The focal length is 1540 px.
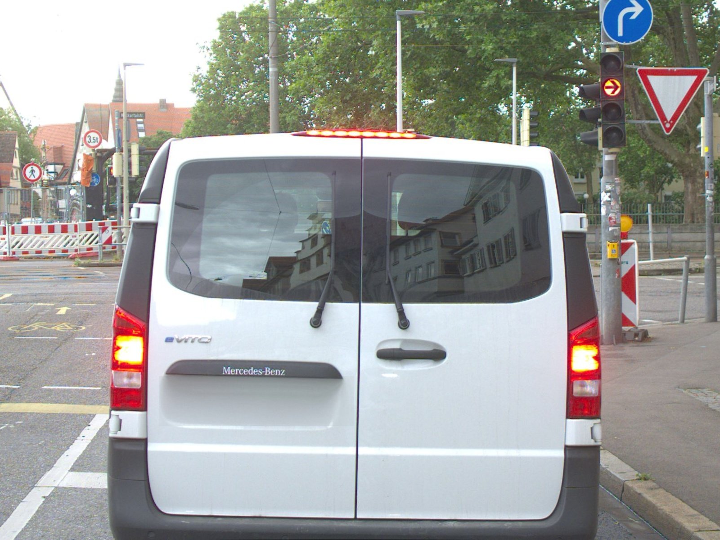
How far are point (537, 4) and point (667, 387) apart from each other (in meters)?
29.9

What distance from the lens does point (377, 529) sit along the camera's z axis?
5469 mm

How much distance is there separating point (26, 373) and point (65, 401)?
1.97 metres

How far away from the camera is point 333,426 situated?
5.45 metres

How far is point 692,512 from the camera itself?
313 inches

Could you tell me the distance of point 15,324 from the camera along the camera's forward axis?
1970cm

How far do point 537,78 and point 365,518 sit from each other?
44382 mm

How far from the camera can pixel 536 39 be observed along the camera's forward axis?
42727 millimetres

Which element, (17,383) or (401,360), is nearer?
(401,360)

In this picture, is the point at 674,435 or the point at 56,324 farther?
the point at 56,324

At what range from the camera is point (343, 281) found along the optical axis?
5.40 metres

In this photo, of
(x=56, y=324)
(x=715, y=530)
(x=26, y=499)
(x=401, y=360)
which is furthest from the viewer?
(x=56, y=324)

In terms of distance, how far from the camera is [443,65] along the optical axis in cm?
4442

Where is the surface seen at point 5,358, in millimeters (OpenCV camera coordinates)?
(-3604, 893, 15629)

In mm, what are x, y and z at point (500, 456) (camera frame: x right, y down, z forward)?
(500, 661, 5496)

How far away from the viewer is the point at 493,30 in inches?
1647

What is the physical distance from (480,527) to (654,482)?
3.42 meters

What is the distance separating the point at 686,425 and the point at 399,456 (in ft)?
20.1

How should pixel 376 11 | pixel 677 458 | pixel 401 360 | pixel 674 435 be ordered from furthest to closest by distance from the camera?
1. pixel 376 11
2. pixel 674 435
3. pixel 677 458
4. pixel 401 360

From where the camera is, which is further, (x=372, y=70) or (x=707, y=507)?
(x=372, y=70)

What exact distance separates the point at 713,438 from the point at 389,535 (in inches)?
219

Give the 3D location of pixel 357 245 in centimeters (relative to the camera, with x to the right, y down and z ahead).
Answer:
(-1, -8, 543)

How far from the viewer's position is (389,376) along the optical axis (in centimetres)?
543
